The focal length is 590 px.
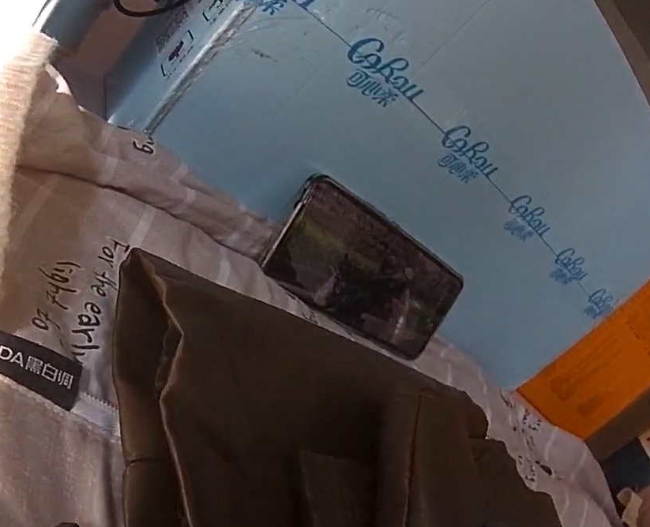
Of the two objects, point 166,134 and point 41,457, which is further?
point 166,134

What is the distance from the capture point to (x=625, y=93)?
1.269ft

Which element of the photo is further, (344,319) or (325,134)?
(344,319)

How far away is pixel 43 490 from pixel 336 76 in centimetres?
25.9

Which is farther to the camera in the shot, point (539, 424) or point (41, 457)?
point (539, 424)

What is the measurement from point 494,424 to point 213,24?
0.378m

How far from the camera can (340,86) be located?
32.4 centimetres

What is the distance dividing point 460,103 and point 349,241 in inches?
4.45

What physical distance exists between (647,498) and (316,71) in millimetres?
511

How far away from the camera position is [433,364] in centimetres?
46.8

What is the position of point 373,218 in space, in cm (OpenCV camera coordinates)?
(3.1, -3.0, 38.1)

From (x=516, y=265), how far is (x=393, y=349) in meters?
0.128

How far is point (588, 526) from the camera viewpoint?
440 millimetres

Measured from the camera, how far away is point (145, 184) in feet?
0.909

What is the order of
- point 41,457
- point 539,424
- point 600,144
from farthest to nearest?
point 539,424 → point 600,144 → point 41,457

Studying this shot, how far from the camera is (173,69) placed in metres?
0.310

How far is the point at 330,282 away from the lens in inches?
14.84

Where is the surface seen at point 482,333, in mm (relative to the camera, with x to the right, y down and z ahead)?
(140, 58, 510)

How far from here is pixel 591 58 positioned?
0.359 metres

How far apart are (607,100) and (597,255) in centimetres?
16.1

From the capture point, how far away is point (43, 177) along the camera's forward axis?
9.53 inches

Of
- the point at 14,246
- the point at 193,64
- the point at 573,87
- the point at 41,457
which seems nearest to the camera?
the point at 41,457

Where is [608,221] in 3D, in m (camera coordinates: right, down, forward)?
(0.243, -0.046, 0.470)
